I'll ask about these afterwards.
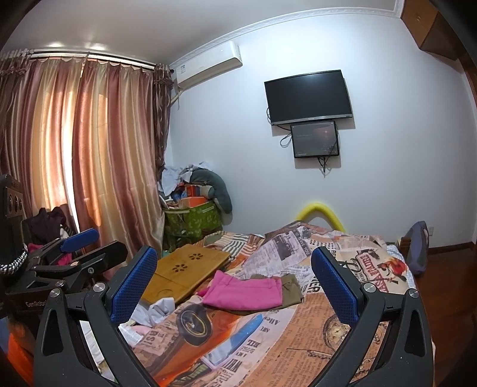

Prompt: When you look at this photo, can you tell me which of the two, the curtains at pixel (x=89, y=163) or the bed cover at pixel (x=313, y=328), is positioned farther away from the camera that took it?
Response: The curtains is further away.

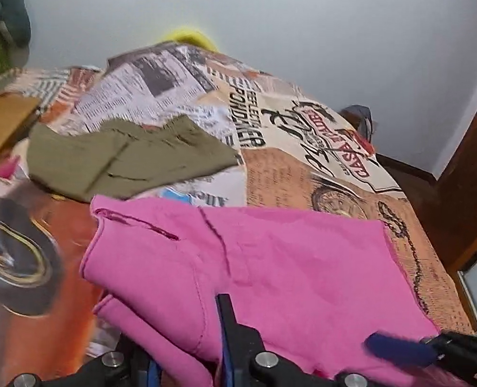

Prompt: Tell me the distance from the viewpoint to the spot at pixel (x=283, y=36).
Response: It's about 1.43 meters away.

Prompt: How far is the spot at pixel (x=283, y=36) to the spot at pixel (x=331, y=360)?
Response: Just about 1.61 meters.

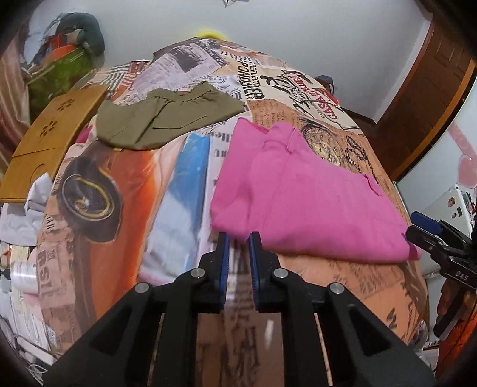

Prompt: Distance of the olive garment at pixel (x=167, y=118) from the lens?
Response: About 0.35 meters.

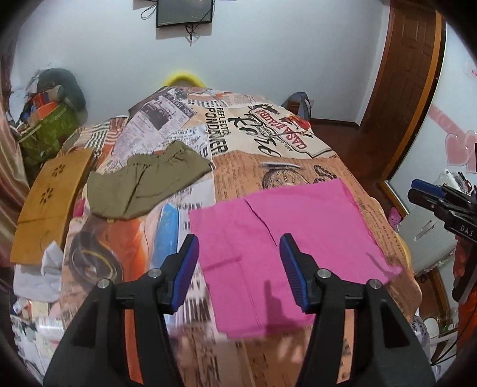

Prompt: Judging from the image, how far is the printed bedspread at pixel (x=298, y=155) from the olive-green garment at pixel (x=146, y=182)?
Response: I'd say 0.41 meters.

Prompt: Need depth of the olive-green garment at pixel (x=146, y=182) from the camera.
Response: Its depth is about 0.42 meters.

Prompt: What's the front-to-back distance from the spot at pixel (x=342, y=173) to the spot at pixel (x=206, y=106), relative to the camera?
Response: About 0.19 meters further away.

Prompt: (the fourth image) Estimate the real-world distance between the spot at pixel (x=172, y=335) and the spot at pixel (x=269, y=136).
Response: Just about 0.55 meters.

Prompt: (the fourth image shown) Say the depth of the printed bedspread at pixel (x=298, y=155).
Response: Around 0.49 meters.

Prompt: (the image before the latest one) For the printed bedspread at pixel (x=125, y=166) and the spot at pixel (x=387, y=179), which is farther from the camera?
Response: The farther one is the spot at pixel (x=387, y=179).

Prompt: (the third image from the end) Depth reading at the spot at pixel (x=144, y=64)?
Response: About 0.67 meters.

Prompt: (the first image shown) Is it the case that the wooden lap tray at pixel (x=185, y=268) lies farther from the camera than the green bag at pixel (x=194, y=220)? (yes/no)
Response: No

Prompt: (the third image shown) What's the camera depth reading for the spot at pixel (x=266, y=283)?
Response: The spot at pixel (x=266, y=283) sits about 0.07 meters away.

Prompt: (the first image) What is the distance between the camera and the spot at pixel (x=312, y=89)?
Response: 1.26 meters or so.

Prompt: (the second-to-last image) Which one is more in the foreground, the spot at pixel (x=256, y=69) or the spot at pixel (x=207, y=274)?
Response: Should be the spot at pixel (x=207, y=274).

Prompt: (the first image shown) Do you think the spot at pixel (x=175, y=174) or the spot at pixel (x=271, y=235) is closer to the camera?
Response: The spot at pixel (x=271, y=235) is in front.

